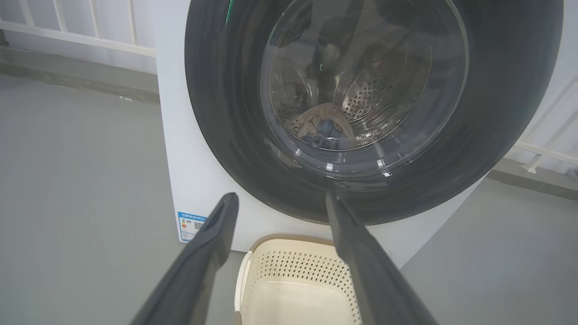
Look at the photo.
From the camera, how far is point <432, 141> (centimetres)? approx. 34.3 cm
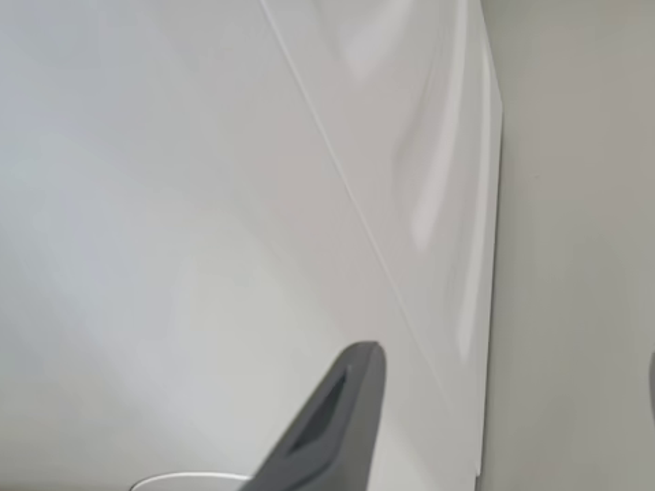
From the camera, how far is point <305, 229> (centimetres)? approx. 21.4 cm
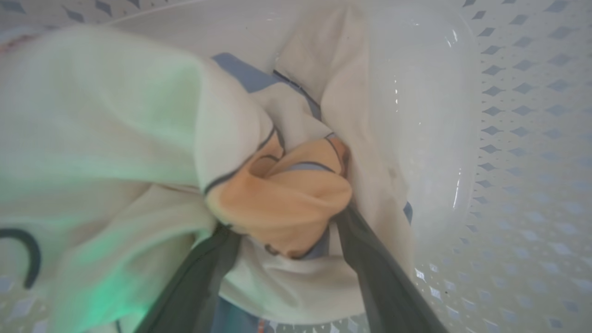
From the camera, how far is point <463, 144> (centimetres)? approx. 15.9 cm
